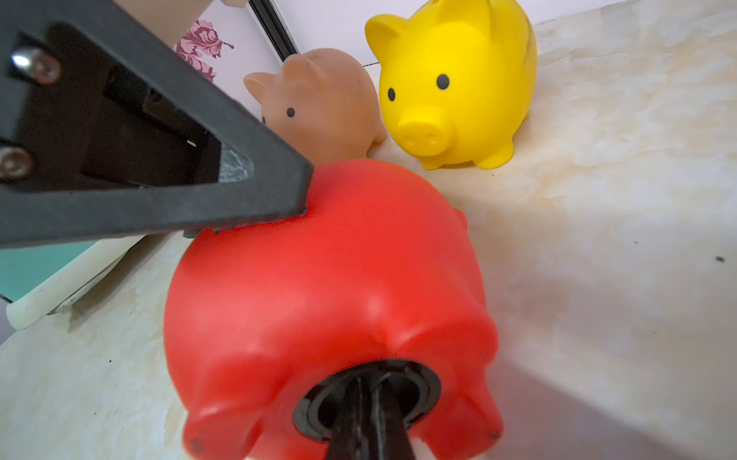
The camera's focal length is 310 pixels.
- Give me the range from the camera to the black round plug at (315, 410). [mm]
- 86 millimetres
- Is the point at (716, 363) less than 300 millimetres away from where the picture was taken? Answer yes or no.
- yes
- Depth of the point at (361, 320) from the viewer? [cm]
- 7.6 centimetres
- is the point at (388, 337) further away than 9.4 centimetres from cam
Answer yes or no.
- no
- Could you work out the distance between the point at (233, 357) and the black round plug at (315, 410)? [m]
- 0.028 metres
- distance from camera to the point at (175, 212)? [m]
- 0.080 metres
